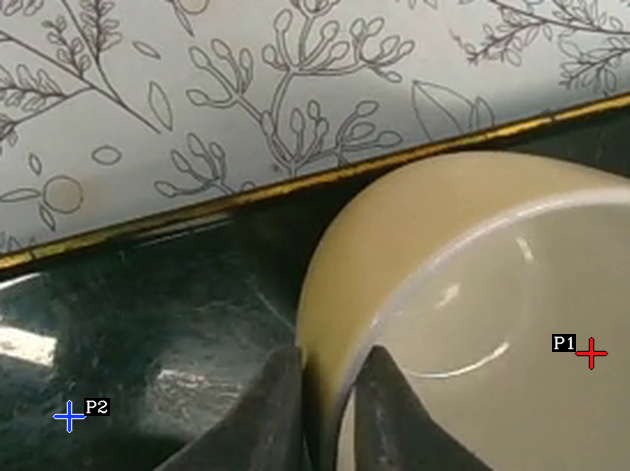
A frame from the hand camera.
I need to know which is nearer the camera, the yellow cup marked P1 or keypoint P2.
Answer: The closer one is the yellow cup marked P1.
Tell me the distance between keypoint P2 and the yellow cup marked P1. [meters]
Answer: Best guess: 0.125 m.
